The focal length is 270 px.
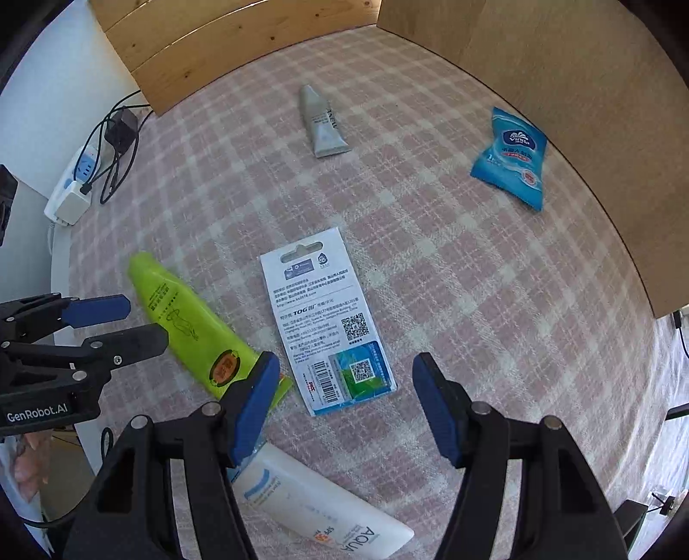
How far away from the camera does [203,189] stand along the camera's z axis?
0.641ft

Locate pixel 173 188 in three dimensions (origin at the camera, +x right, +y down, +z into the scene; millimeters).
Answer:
(-162, -94, 201)

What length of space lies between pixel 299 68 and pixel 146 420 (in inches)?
13.57

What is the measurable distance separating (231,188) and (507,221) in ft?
0.707

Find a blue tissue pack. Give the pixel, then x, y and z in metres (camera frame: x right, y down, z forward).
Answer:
(512, 159), at (0.142, -0.109, 0.174)

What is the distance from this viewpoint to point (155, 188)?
20.5cm

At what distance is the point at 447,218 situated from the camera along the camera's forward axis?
16.9 centimetres

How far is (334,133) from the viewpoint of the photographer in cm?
19.5

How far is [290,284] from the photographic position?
167 mm

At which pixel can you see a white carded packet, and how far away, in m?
(327, 319), 0.160 m

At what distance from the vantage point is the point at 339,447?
0.141m

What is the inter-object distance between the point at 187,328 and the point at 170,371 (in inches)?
1.74

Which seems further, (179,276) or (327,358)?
(179,276)

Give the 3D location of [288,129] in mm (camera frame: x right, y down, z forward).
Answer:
(-50, -140, 202)

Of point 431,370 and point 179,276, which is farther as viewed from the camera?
point 179,276

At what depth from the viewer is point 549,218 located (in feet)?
0.533

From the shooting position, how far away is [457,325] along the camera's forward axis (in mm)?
152

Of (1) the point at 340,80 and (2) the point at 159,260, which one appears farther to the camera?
(1) the point at 340,80

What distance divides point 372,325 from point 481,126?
0.205 metres

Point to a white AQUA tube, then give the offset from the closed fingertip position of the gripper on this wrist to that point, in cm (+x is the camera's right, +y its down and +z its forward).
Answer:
(318,513), offset (-1.9, 11.2, -0.1)

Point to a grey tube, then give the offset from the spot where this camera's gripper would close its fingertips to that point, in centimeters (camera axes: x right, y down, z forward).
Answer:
[322, 123], offset (-2.1, -17.9, 7.0)
